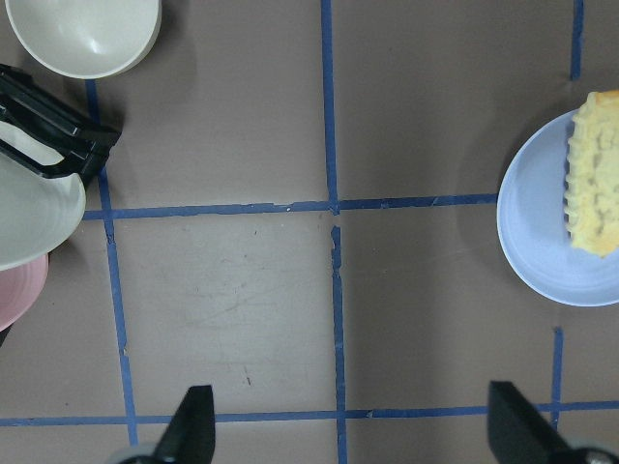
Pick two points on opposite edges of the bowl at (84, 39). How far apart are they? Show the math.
True size ≈ 12.2 cm
Edges: (18, 39), (155, 39)
Apparent size = 155 - 18 = 137 px
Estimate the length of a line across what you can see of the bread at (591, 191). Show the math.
True size ≈ 15.5 cm
Edges: (591, 92), (591, 252)
Apparent size = 252 - 92 = 160 px
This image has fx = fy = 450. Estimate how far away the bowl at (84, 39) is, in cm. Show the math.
Distance from the camera = focal length · true size / apparent size = 450 · 12.2 / 137 = 40.1 cm
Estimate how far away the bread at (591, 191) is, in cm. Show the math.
Distance from the camera = focal length · true size / apparent size = 450 · 15.5 / 160 = 43.6 cm
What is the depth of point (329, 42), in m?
0.443
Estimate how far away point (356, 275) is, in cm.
48.3
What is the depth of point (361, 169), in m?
0.464
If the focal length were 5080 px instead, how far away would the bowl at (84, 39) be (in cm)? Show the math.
Distance from the camera = focal length · true size / apparent size = 5080 · 12.2 / 137 = 452.4 cm
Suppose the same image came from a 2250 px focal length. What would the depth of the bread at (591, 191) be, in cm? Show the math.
Distance from the camera = focal length · true size / apparent size = 2250 · 15.5 / 160 = 218.0 cm
